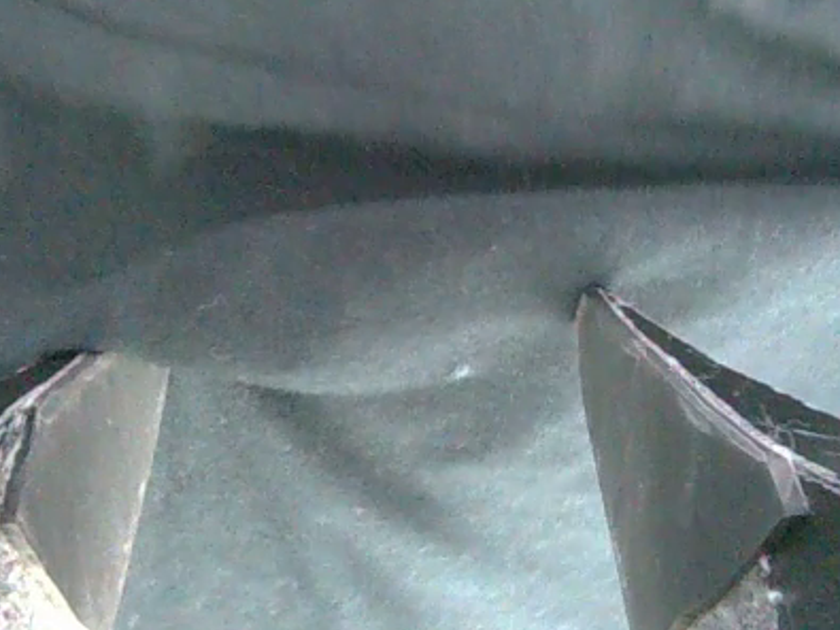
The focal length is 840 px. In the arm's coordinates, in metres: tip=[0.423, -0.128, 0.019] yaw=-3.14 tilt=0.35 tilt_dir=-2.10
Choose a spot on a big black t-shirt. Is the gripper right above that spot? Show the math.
Big black t-shirt: pixel (269, 50)
Where the gripper would land: (368, 318)
Offset right in the image ≈ -0.014 m
Offset up in the image ≈ 0.052 m
Image right, in the arm's axes = (cos(yaw), sin(yaw)) = (cos(-3.14), sin(-3.14)) = (-1.000, -0.002)
Image up, in the arm's axes = (-sin(yaw), cos(yaw)) = (0.002, -1.000)
Move = offset right · image right + offset up · image up = -0.014 · (-1.000, -0.002) + 0.052 · (0.002, -1.000) = (0.014, -0.052) m
Target = tip + move = (0.423, -0.128) + (0.014, -0.052) = (0.437, -0.180) m
Length of the move = √(0.014² + (-0.052)²) = 0.054 m
Lined up (within 0.02 m)? 0.054 ≥ 0.02, so no
